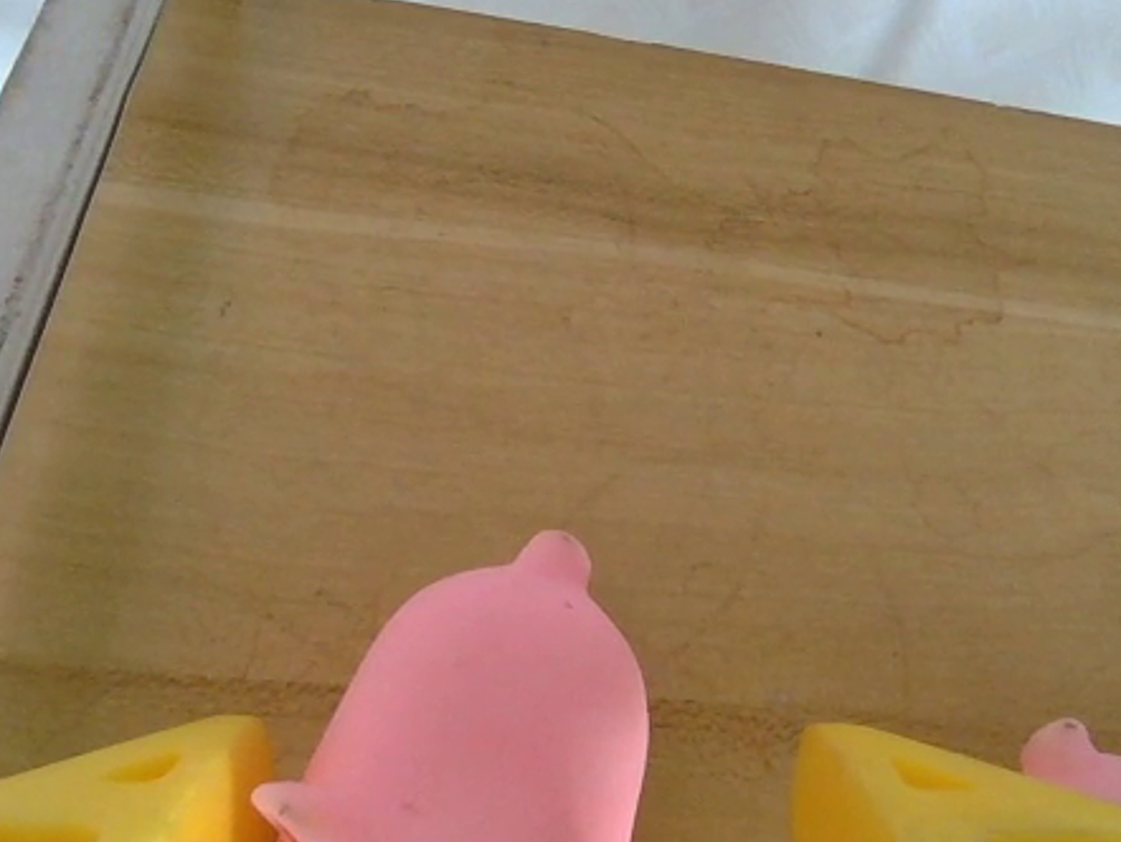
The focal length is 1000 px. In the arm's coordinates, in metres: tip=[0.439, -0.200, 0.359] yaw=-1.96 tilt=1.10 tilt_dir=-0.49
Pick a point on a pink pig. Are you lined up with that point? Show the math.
Pink pig: pixel (467, 800)
Spot straight below the gripper: (536, 774)
Offset right in the image: about -0.008 m
Offset up in the image: about -0.007 m
Image right, in the arm's axes = (cos(yaw), sin(yaw)) = (cos(-1.96), sin(-1.96)) = (-0.379, -0.925)
Image up, in the arm's axes = (-sin(yaw), cos(yaw)) = (0.925, -0.379)
Move = offset right * image right + offset up * image up = -0.008 * (-0.379, -0.925) + (-0.007) * (0.925, -0.379) = (-0.003, 0.010) m
Target = tip + move = (0.439, -0.200) + (-0.003, 0.010) = (0.436, -0.190) m
Length of the move = sqrt((-0.003)^2 + 0.010^2) = 0.010 m
Lined up (within 0.02 m)? 0.010 < 0.02, so yes
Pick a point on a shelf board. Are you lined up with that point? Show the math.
Shelf board: pixel (683, 343)
Spot straight below the gripper: (536, 774)
Offset right in the image: about 0.023 m
Offset up in the image: about 0.067 m
Image right, in the arm's axes = (cos(yaw), sin(yaw)) = (cos(-1.96), sin(-1.96)) = (-0.379, -0.925)
Image up, in the arm's axes = (-sin(yaw), cos(yaw)) = (0.925, -0.379)
Move = offset right * image right + offset up * image up = 0.023 * (-0.379, -0.925) + 0.067 * (0.925, -0.379) = (0.053, -0.047) m
Target = tip + move = (0.439, -0.200) + (0.053, -0.047) = (0.492, -0.247) m
Length of the move = sqrt(0.053^2 + (-0.047)^2) = 0.071 m
Lined up (within 0.02 m)? 0.071 >= 0.02, so no
